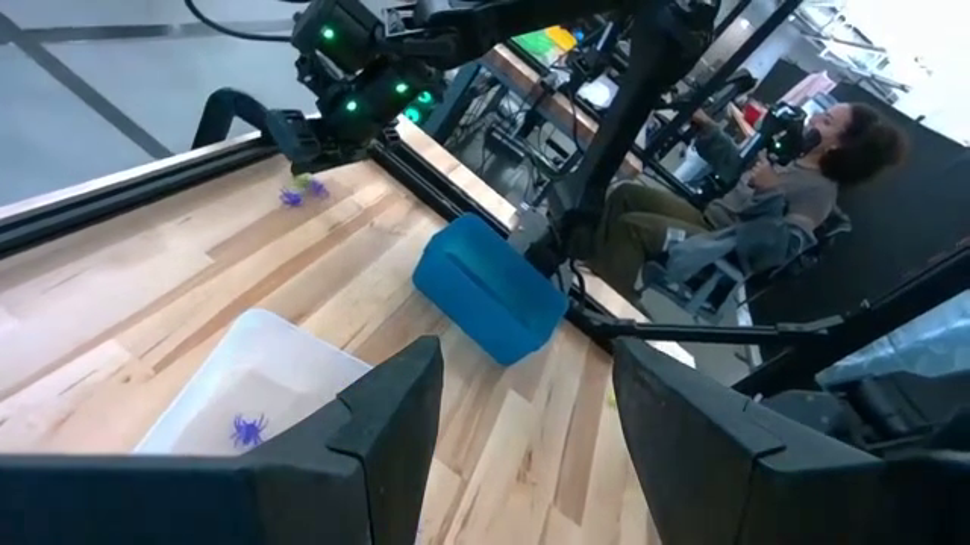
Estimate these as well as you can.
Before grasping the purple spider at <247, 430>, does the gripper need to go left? Yes.
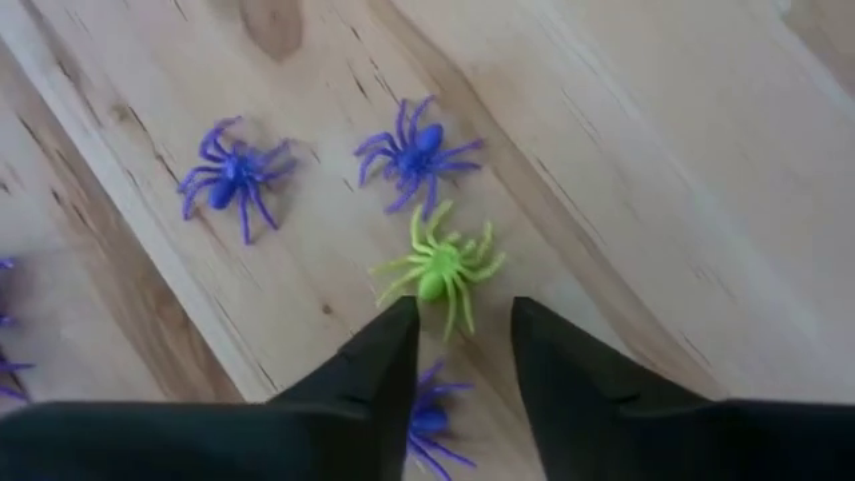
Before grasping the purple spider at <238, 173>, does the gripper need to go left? Yes.
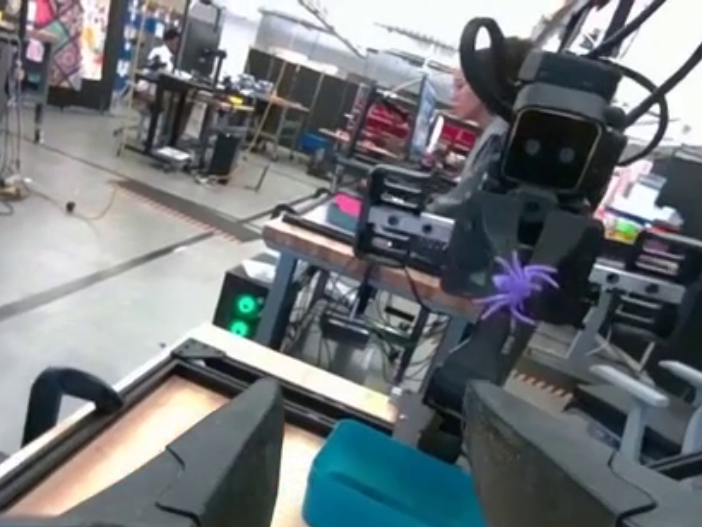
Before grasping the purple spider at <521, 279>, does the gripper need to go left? No.
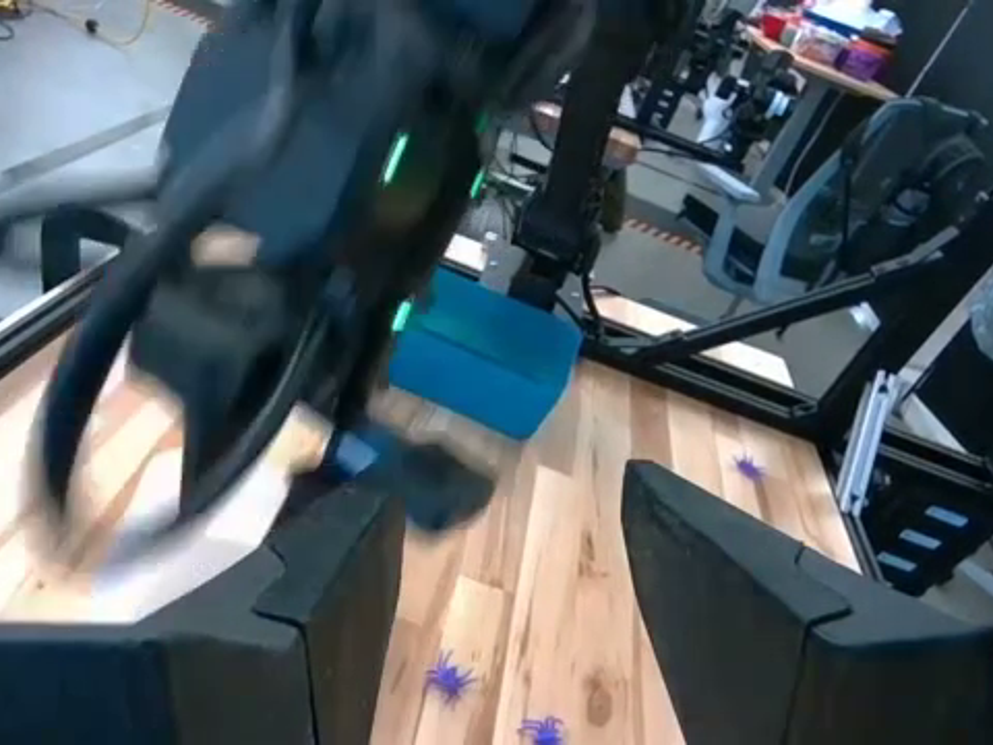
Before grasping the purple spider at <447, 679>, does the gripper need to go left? Yes.
